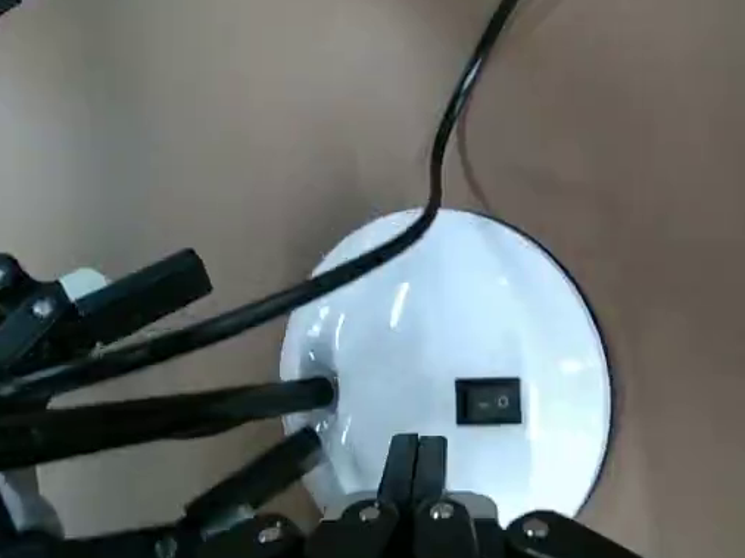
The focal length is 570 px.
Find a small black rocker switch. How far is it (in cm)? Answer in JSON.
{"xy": [486, 402], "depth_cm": 19.9}
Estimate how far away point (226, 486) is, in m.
0.20
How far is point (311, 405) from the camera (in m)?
0.22
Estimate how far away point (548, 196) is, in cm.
20.9
